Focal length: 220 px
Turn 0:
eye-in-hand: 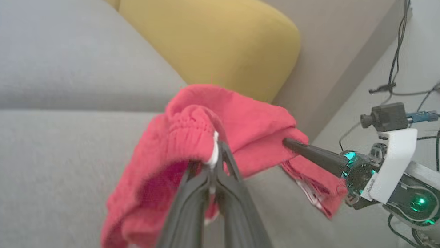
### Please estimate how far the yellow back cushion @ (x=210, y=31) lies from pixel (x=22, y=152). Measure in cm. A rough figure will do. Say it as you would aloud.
sixty-six centimetres

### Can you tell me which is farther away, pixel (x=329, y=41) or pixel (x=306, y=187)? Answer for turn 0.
pixel (x=329, y=41)

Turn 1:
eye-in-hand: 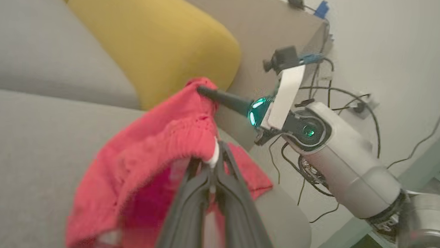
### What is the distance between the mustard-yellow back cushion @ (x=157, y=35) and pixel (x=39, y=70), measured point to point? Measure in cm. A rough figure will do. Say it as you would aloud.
forty centimetres

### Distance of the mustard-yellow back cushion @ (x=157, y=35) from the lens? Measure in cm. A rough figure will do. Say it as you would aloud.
seventy-eight centimetres

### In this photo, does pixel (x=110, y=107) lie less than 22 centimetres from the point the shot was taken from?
no

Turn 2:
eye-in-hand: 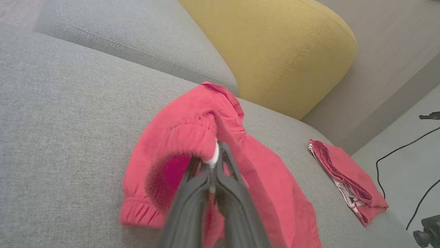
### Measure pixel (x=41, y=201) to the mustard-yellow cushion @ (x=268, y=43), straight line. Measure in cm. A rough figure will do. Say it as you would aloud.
seventy-five centimetres

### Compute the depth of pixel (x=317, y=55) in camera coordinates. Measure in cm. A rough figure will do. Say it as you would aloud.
sixty-nine centimetres

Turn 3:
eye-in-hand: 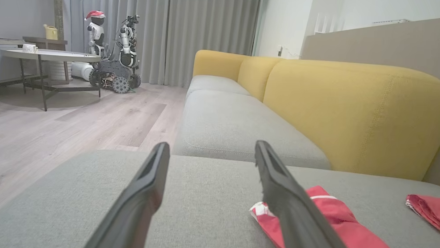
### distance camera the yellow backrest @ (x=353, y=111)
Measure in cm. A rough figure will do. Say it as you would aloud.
seventy-eight centimetres

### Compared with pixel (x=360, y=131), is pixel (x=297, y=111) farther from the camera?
yes

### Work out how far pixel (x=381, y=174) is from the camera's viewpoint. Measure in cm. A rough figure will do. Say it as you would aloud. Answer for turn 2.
ninety-four centimetres

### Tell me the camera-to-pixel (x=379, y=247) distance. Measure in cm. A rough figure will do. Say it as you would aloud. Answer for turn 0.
forty-six centimetres

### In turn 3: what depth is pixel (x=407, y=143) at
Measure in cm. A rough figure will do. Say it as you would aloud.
seventy-one centimetres

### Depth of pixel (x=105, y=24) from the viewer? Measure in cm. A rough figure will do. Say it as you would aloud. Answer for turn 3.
three hundred forty centimetres

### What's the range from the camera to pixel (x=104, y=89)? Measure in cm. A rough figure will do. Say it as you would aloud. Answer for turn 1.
sixty-three centimetres

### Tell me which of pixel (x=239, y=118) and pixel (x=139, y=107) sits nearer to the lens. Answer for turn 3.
pixel (x=239, y=118)

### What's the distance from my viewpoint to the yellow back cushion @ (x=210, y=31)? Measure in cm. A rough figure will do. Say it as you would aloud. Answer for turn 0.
seventy-seven centimetres

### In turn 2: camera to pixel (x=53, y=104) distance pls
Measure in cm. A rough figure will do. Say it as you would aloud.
twenty centimetres

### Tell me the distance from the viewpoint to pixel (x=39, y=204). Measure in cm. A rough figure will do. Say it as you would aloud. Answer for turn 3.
thirty-three centimetres

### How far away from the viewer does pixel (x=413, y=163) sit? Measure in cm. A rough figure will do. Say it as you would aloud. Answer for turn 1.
eighty-four centimetres

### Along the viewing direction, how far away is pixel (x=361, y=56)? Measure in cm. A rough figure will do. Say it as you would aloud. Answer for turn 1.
ninety-seven centimetres

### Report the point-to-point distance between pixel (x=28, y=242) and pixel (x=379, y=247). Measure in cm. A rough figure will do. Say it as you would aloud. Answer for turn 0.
sixty-one centimetres

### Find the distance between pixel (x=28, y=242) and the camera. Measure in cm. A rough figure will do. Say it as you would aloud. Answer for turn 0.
eighteen centimetres

